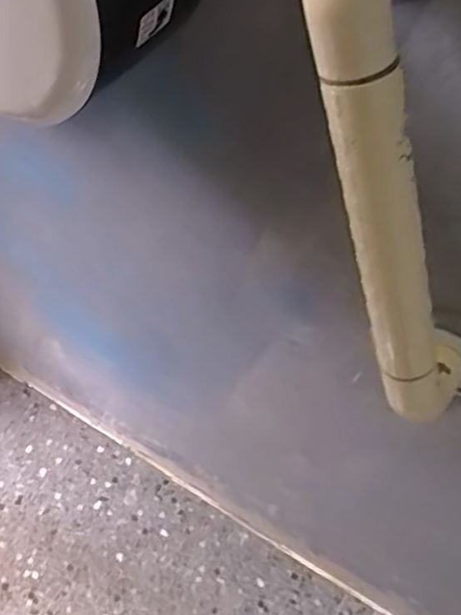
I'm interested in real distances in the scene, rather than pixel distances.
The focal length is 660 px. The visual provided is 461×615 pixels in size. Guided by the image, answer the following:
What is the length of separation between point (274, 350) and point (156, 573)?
510 mm

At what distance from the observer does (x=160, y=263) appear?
0.638m

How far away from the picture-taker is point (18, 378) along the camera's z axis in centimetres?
111.0

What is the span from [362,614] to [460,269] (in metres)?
0.721

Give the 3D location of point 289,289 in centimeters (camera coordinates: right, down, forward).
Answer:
(4.7, -1.5, 53.8)

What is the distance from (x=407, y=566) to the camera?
2.697ft

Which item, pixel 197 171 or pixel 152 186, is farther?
pixel 152 186

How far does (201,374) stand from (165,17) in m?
0.457

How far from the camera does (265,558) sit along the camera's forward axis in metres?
0.994

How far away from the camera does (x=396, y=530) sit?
756 mm

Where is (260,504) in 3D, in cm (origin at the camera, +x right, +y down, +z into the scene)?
(3.9, 26.2, 91.6)

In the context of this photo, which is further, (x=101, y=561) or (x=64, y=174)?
(x=101, y=561)

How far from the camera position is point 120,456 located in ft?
3.480

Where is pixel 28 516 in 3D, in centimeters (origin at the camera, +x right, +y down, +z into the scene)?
(-30.1, 30.9, 99.6)

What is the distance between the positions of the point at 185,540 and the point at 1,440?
0.331 m

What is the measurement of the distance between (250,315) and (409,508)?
10.81 inches

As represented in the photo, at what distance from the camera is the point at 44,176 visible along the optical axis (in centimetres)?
66.9

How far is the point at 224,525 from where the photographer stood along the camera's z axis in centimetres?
101.5

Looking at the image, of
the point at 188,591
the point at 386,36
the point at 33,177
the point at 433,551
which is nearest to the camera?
the point at 386,36

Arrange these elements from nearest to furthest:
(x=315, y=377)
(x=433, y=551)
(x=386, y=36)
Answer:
1. (x=386, y=36)
2. (x=315, y=377)
3. (x=433, y=551)

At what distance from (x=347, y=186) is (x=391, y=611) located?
814mm

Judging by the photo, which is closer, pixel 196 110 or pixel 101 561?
pixel 196 110

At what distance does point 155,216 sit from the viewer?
1.958 ft
